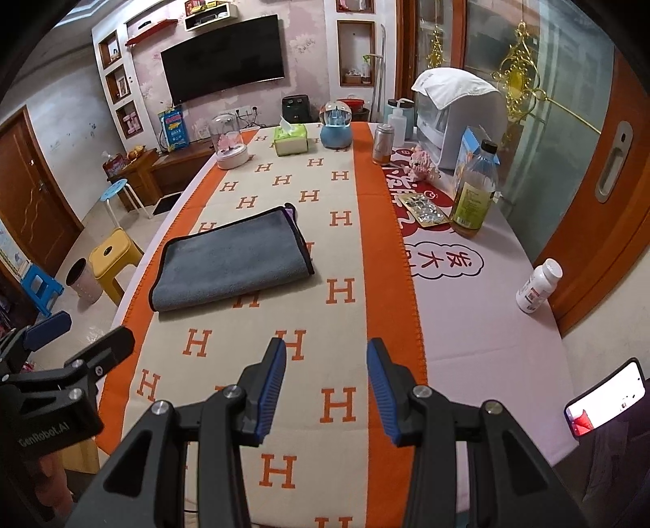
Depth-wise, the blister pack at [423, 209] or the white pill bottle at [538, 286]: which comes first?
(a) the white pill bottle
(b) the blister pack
(a)
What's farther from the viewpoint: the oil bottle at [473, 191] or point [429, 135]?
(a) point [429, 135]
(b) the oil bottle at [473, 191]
(a)
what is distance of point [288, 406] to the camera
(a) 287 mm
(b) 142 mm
(a)
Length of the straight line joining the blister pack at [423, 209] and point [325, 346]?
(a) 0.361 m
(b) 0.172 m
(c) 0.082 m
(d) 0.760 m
(a)
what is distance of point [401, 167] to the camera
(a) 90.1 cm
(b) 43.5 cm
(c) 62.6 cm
(c)
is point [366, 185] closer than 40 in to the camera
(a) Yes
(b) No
(a)
